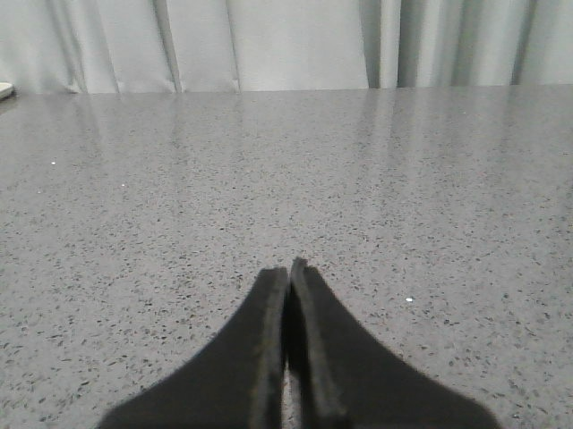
closer to camera: the spot at pixel [418, 166] or the spot at pixel [172, 355]?
Answer: the spot at pixel [172, 355]
closer to camera: the spot at pixel [463, 244] or the spot at pixel [116, 359]?
Answer: the spot at pixel [116, 359]
closer to camera: the spot at pixel [489, 62] or the spot at pixel [549, 385]?
Answer: the spot at pixel [549, 385]
Under 260mm from the camera, the spot at pixel [371, 168]? Write 1 for yes and 0 for no.
Answer: 0
Between the spot at pixel [418, 166] and the spot at pixel [172, 355], how far is it in mm?
Answer: 270mm
